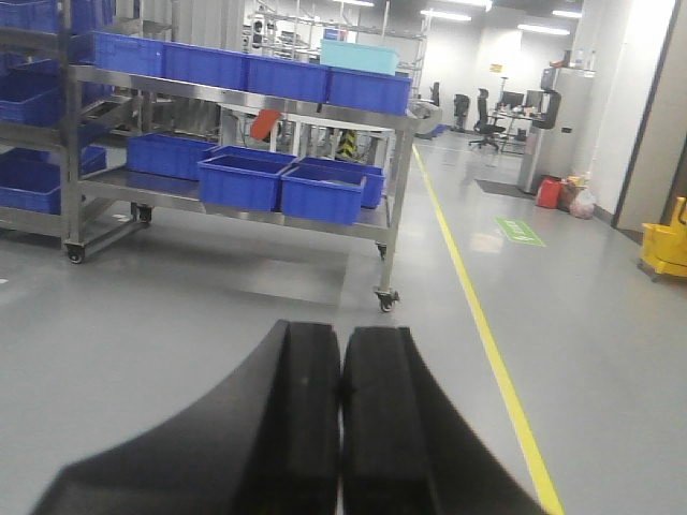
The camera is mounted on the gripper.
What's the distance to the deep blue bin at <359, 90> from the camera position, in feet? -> approximately 7.1 feet
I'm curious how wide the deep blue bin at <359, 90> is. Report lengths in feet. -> approximately 0.5 feet
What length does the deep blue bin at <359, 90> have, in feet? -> approximately 1.1 feet
